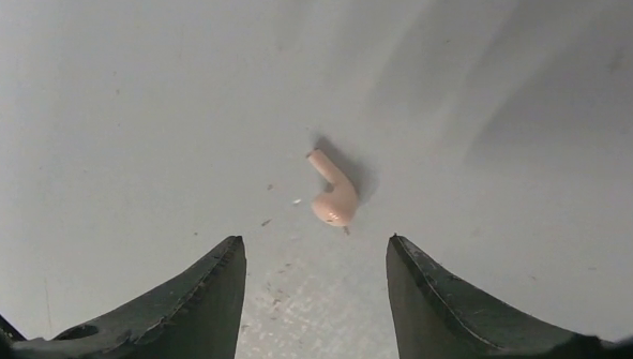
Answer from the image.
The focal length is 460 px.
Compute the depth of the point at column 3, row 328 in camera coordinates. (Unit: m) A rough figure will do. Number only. 0.34
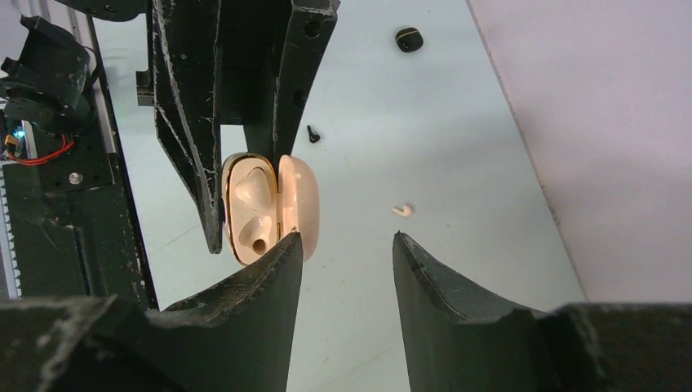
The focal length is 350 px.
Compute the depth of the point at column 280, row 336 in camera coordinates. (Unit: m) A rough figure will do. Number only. 0.10
